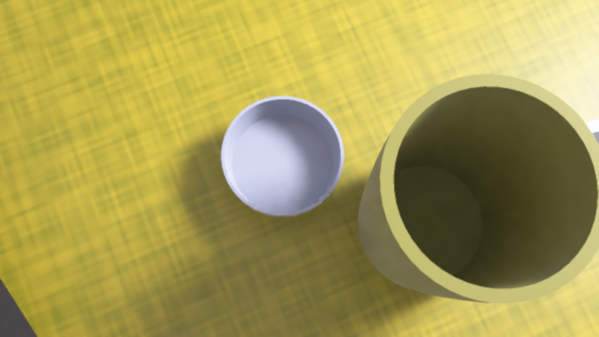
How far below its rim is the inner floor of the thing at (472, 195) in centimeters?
9.7 centimeters.

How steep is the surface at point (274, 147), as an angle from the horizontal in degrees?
0°.

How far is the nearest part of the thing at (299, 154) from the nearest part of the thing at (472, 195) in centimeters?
1.2 centimeters.

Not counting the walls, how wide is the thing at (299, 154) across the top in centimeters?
5.1 centimeters.

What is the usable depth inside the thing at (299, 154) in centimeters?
1.8 centimeters.

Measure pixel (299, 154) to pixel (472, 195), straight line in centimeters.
8.3 centimeters.

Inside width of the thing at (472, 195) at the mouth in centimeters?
6.4 centimeters.

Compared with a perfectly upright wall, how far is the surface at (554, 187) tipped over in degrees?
2°.

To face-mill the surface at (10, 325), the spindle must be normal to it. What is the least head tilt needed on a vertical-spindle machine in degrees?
90°.

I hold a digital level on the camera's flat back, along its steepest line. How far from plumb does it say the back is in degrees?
78°.

